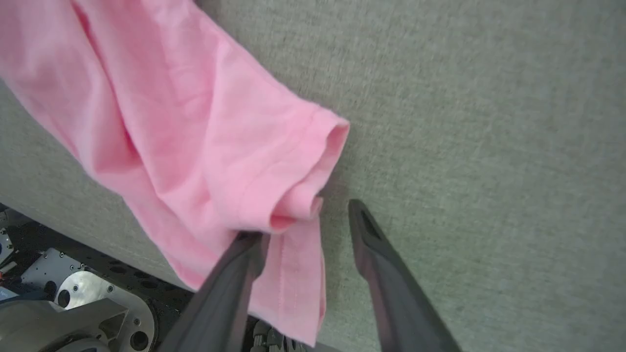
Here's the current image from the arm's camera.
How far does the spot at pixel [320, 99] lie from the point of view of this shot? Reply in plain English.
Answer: The camera is 12.3 cm from the spot at pixel [320, 99].
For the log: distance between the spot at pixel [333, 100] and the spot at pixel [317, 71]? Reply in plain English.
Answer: I get 1.7 cm.
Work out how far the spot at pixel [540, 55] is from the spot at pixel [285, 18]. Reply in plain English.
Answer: Somewhere around 12.1 cm.
